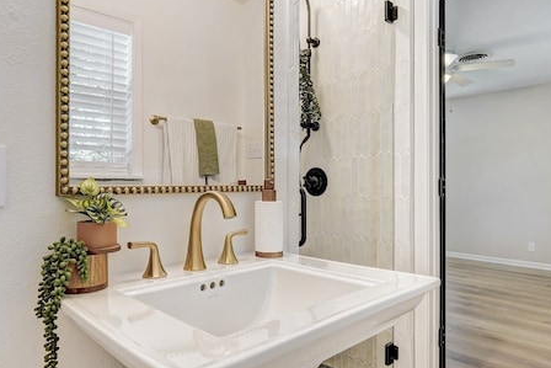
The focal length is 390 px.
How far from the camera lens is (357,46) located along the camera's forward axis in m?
1.98

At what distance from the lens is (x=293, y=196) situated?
1.51 meters

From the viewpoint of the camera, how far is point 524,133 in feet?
18.0

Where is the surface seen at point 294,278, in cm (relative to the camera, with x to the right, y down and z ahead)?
(5, 28, 116)

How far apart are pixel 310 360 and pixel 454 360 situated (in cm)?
235

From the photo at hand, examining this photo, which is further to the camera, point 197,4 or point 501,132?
point 501,132

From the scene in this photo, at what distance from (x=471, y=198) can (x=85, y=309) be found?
6.30 m

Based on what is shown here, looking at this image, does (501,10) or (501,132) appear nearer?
(501,10)

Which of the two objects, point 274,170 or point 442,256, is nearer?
point 274,170

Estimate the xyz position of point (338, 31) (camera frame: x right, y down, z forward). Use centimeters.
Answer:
(32, -77, 197)

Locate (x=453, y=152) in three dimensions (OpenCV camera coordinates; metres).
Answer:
(2.77, -0.50, 6.21)

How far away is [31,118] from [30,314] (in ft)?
1.46

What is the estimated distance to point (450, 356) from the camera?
268 cm

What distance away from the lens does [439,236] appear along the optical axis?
198 cm

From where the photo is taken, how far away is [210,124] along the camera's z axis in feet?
4.13

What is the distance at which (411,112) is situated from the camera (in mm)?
1932

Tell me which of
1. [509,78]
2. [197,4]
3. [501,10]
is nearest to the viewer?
[197,4]

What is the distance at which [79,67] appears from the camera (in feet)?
3.11

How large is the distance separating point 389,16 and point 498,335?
2524 millimetres

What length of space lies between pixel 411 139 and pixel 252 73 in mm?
945

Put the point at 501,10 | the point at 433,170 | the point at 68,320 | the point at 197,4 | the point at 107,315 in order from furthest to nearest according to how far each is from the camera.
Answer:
the point at 501,10, the point at 433,170, the point at 197,4, the point at 68,320, the point at 107,315

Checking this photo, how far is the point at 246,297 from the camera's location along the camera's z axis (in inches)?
45.1

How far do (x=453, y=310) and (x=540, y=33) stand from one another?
263 centimetres
